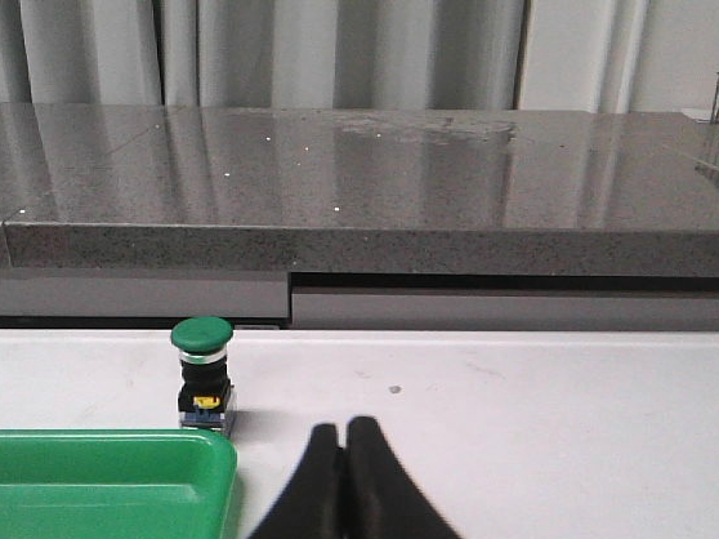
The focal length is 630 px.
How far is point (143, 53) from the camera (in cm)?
103.6
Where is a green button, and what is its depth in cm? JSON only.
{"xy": [204, 334], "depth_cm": 39.4}
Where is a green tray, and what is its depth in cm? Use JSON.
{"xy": [57, 522], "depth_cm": 35.6}
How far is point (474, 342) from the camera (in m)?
0.546
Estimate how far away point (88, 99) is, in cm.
110.4
